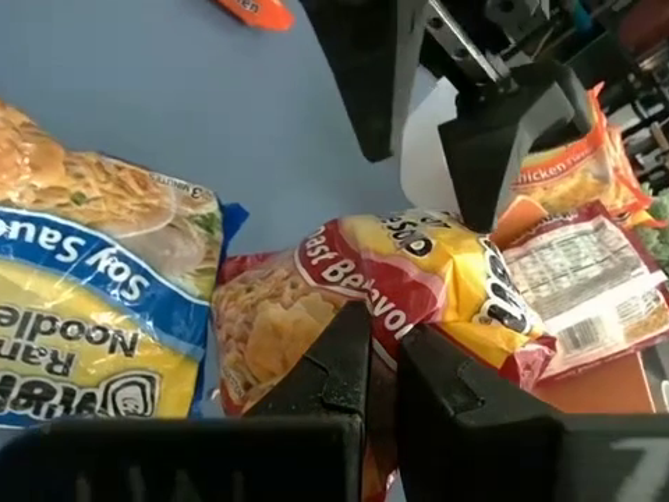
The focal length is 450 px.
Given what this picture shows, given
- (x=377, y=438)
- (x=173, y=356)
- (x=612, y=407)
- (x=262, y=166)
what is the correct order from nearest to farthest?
(x=377, y=438), (x=173, y=356), (x=262, y=166), (x=612, y=407)

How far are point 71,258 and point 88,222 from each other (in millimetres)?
15

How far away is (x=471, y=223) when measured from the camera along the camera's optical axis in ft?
0.621

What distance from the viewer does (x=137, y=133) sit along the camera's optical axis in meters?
0.219

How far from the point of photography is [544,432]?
3.7 centimetres

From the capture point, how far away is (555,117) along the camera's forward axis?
0.672 ft

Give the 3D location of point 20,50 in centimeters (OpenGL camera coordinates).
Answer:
(-13.7, 8.7, -19.7)

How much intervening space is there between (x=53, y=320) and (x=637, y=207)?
1.321 ft

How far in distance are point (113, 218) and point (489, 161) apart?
0.503 ft

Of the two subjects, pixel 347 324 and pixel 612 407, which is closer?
pixel 347 324

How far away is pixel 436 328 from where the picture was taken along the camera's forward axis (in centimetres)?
9.6

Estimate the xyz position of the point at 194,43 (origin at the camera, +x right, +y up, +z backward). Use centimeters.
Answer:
(-8.6, 12.7, -27.8)

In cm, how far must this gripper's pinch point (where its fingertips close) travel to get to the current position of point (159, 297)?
8.5

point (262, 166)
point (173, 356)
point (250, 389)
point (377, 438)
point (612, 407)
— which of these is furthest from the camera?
point (612, 407)

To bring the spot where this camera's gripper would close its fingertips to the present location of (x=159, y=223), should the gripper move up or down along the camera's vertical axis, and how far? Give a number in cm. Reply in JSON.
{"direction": "up", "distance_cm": 2.8}

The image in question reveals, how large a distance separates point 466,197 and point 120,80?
0.178m

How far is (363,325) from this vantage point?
90 millimetres

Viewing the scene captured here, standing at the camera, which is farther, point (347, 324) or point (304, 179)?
point (304, 179)

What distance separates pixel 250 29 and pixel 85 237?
23.5 centimetres

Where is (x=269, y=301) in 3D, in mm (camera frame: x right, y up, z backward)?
(-16, -13, -115)

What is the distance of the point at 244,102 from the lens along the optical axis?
28.4cm

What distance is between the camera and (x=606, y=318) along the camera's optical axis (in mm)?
298

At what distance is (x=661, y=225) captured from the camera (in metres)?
0.392

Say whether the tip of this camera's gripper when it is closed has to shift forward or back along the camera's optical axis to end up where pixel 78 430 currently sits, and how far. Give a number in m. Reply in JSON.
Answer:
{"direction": "back", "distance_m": 0.074}

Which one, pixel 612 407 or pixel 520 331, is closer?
pixel 520 331

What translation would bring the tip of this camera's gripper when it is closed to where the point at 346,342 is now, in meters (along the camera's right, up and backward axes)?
(-0.009, 0.001, 0.027)

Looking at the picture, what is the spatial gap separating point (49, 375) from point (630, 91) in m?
5.473
